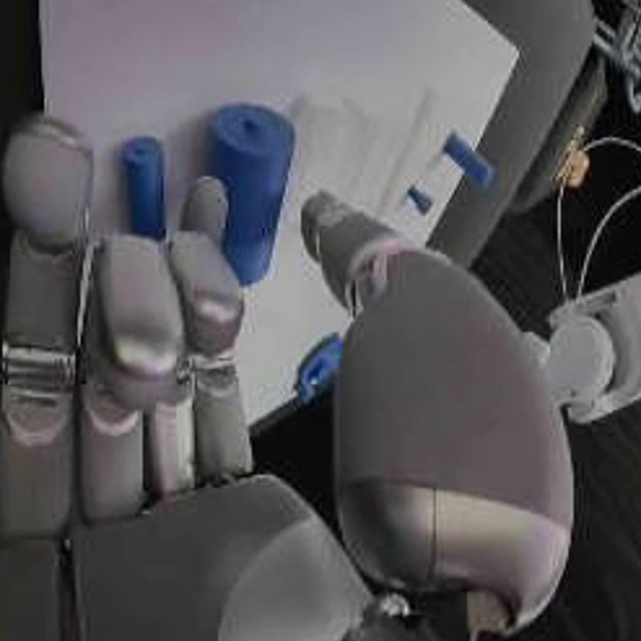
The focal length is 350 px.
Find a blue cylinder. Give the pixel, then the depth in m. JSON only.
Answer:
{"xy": [250, 185], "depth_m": 0.116}

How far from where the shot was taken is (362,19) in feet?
0.456

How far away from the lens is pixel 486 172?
246 millimetres

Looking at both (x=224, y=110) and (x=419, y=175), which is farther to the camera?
(x=419, y=175)

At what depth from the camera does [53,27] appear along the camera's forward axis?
6.3 cm

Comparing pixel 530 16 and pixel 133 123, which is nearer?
pixel 133 123

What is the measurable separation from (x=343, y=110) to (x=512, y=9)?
0.206 metres

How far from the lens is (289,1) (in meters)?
0.111

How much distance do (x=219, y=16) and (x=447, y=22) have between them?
15.5 cm

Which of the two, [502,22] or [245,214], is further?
[502,22]

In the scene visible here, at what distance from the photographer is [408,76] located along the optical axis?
0.187 m

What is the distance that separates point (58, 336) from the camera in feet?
0.216

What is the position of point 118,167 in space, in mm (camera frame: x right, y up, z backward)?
(-72, 44, -107)

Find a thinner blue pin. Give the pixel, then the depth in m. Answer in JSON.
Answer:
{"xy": [144, 185], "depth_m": 0.103}

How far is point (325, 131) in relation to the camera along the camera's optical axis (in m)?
0.161

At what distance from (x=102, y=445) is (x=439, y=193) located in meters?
0.340

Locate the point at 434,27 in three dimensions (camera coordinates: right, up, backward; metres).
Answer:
(0.074, 0.135, -0.175)

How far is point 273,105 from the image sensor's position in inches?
5.45

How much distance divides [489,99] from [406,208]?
126mm
